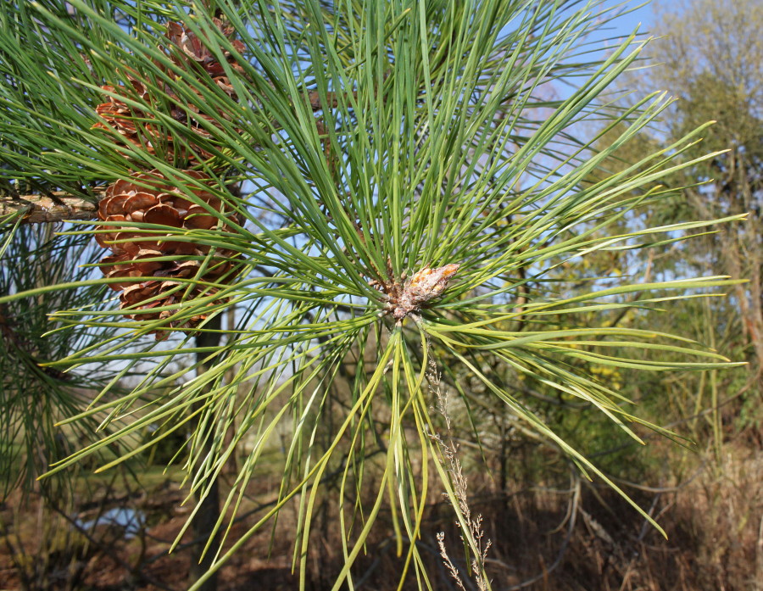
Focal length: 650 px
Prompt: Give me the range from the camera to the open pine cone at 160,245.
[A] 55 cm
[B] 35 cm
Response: [B]

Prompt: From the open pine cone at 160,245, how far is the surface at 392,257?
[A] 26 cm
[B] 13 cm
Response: [B]

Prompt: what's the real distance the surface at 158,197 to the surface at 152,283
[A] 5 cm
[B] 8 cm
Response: [A]

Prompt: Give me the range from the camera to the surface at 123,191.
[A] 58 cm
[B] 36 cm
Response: [B]

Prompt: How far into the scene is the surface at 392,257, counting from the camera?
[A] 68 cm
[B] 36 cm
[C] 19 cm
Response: [B]

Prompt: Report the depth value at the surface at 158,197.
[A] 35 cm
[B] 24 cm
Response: [A]

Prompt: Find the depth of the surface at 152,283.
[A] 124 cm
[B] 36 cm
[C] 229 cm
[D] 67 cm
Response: [B]

